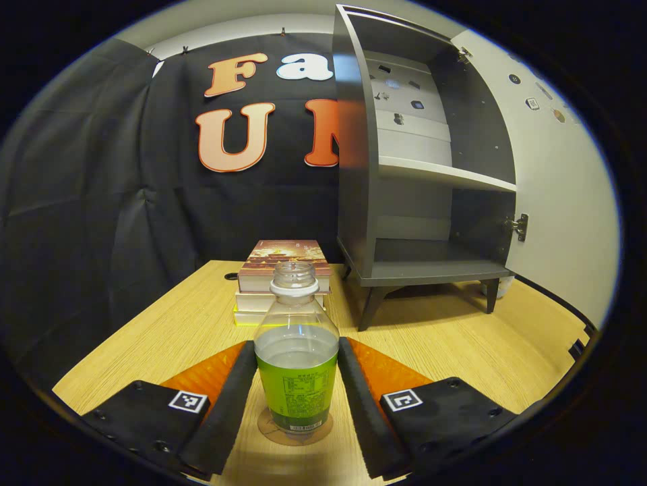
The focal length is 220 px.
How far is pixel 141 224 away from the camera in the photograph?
646 millimetres

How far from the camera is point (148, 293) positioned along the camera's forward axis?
679 mm

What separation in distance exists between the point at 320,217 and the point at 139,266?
30.63 inches

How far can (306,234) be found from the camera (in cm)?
80.0

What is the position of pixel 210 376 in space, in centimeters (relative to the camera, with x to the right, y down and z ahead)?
(-5.7, 8.1, 8.2)

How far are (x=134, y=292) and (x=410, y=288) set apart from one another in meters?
1.032

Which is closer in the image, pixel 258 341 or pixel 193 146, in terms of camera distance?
pixel 258 341

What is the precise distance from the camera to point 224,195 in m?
0.751

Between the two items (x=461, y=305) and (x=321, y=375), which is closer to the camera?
(x=321, y=375)

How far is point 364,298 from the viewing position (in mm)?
543

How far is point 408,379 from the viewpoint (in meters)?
0.083

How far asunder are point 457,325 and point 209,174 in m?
0.980

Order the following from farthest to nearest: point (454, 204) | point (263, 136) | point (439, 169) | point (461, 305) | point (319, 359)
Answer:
point (263, 136) > point (454, 204) > point (461, 305) > point (439, 169) > point (319, 359)

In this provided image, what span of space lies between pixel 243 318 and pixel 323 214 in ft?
1.662

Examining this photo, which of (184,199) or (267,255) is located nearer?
(267,255)

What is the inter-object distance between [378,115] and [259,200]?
54.3 cm

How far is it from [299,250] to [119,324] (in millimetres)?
824

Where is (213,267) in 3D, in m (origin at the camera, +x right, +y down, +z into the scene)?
(-0.407, 0.104, 0.720)

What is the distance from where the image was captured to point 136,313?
603 mm

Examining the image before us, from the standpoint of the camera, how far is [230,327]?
38.5 cm

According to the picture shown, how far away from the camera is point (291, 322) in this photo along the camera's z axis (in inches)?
5.04

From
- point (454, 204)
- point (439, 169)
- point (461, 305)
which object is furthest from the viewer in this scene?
point (454, 204)

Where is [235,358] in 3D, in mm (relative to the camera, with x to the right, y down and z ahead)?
(-52, 82, 108)
